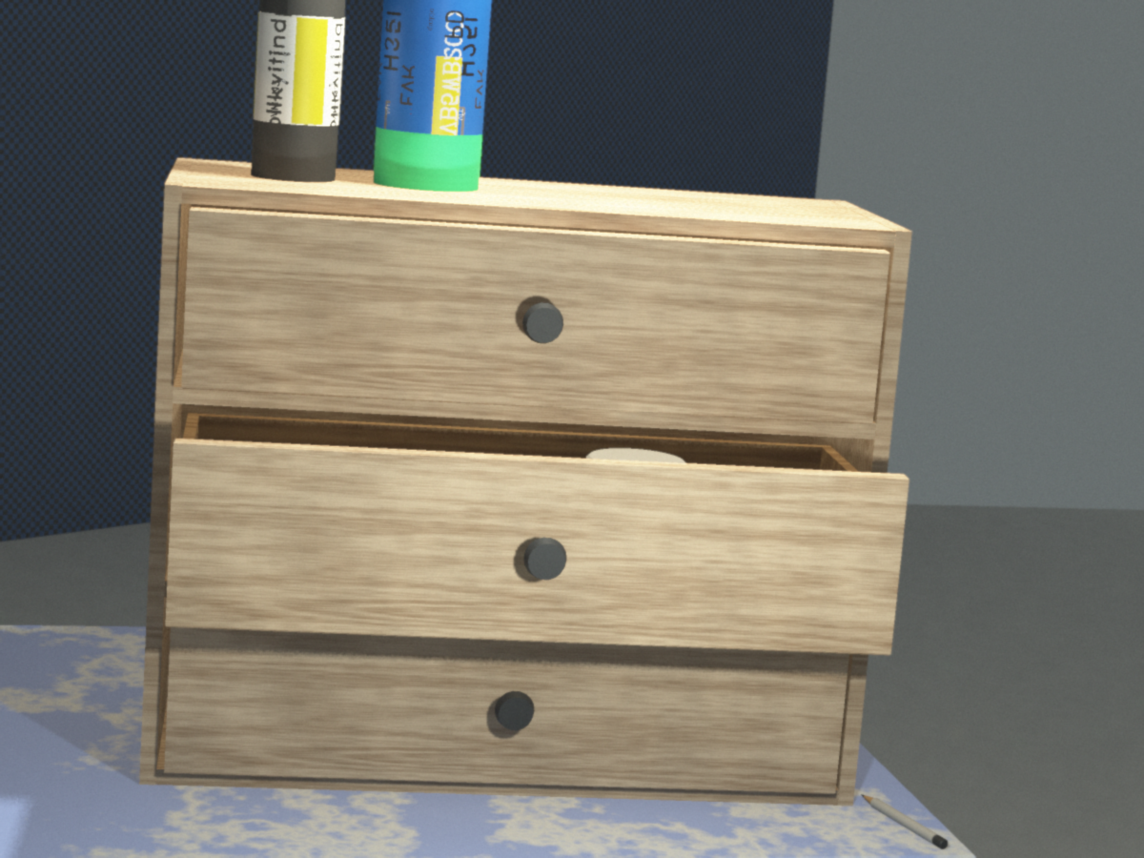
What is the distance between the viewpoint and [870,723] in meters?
4.637

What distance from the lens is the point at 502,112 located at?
634.6 centimetres

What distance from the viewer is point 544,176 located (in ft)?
21.326

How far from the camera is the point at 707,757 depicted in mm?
1692

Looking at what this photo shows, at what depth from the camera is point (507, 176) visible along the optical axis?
21.006 feet

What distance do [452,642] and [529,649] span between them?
55 mm

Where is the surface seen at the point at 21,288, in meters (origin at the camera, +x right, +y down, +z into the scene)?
(-1.254, -0.320, 5.408)

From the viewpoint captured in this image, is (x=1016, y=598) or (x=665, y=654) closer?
(x=665, y=654)

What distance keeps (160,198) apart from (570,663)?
414.2 centimetres

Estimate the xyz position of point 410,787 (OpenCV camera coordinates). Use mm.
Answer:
(-115, 254, 1683)

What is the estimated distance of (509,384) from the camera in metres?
1.621

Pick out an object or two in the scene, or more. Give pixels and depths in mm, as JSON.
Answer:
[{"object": "pen", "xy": [907, 822], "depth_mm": 1683}]

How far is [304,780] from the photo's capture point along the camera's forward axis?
167.2 centimetres

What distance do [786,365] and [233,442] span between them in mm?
392

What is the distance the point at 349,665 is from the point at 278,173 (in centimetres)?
34.8

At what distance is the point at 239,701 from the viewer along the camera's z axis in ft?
5.389

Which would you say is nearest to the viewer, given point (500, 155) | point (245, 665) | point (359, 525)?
point (359, 525)

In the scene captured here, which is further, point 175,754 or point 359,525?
point 175,754
